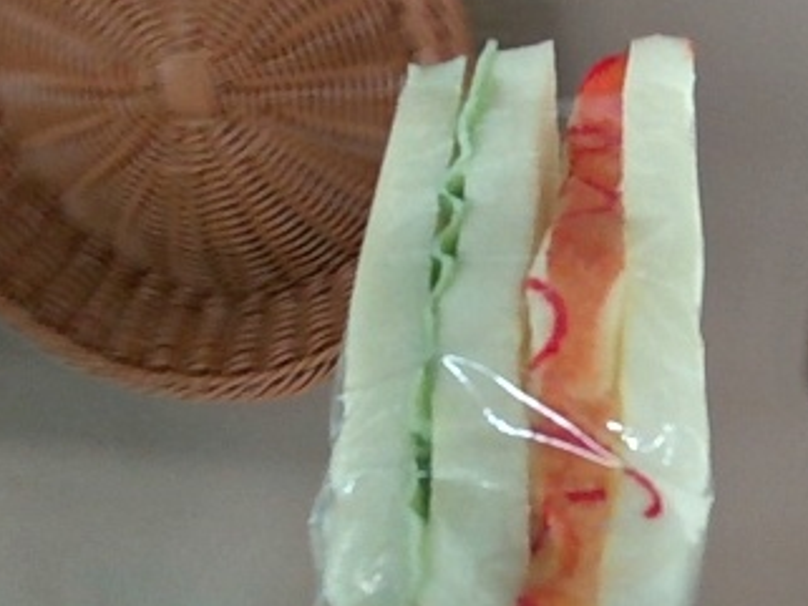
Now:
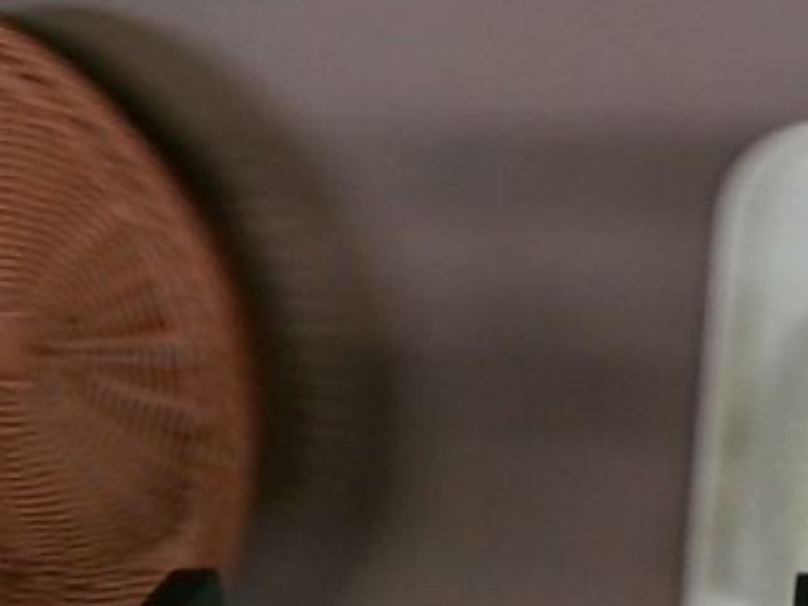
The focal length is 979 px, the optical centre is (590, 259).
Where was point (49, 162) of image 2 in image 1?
out of view
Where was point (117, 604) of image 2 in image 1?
[318, 318]
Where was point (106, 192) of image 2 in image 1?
out of view
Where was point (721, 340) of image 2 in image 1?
out of view
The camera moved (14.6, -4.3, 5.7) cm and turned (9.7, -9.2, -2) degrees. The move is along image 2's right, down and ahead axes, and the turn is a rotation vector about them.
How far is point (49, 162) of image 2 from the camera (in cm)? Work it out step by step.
Same point in image 1: out of view, so can't triangulate
Depth by eye: about 39.1 cm
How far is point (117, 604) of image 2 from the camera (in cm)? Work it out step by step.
Same point in image 1: (318, 318)
Lens distortion: small
Corrected for the turn = (318, 318) rotated by (-9.7, 9.2, 2) degrees = (473, 477)
Shift in x = 473 - 117 = 356 px
Pixels from centre = 473 - 590 = -117 px
Depth = (focal length * move right - pixels from centre * move ahead) / shift = (979 * 14.6 - (-117) * 5.7) / 356 = (14293.4 - (-666.9)) / 356 = 14960.3 / 356 = 42.0 cm
